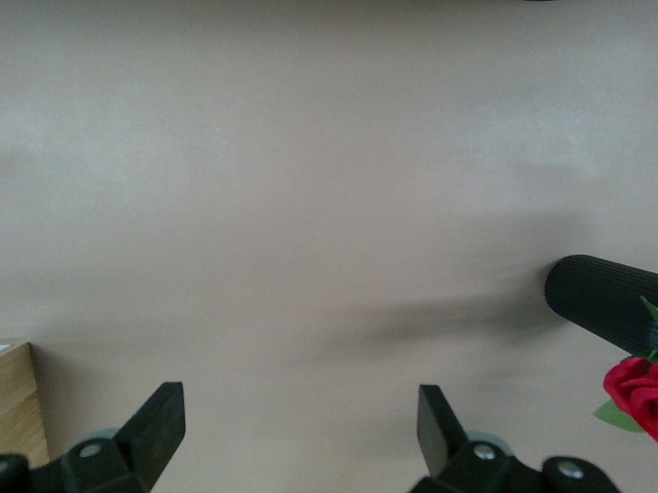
depth reading for the red flower at pixel x=631, y=382 (cm): 24.4
the red flower at pixel x=631, y=382 left or right of hand: right
